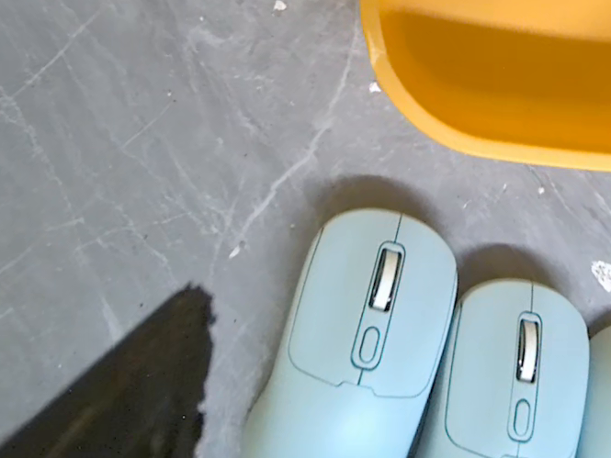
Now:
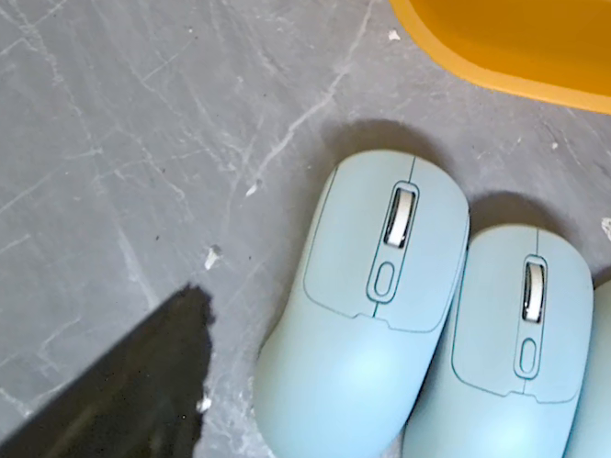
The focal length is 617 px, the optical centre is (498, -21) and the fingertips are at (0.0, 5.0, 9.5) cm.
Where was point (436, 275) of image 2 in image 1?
[423, 338]
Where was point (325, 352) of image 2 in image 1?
[312, 421]
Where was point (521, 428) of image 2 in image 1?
out of view
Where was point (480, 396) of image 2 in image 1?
out of view
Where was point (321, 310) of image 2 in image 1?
[306, 378]
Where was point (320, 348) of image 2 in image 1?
[306, 416]
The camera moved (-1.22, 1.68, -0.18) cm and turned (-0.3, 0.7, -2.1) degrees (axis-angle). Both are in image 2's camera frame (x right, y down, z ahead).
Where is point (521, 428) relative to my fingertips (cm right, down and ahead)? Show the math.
In image 1: out of view, so can't triangulate
Depth ≈ 21.7 cm
Right of the camera ≈ 0.8 cm
Down from the camera ≈ 14.8 cm
From the fingertips = (right, down, depth) - fingertips = (0.8, 14.8, 21.7) - (0.0, 5.0, 9.5) = (0.8, 9.8, 12.2) cm
Is that point where the fingertips would close? no
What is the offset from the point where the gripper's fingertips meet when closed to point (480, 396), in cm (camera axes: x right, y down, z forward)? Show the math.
In image 1: out of view, so can't triangulate
Depth ≈ 21.7 cm
Right of the camera ≈ -0.6 cm
Down from the camera ≈ 13.7 cm
From the fingertips = (right, down, depth) - fingertips = (-0.6, 13.7, 21.7) - (0.0, 5.0, 9.5) = (-0.6, 8.7, 12.2) cm
Is that point where the fingertips would close? no
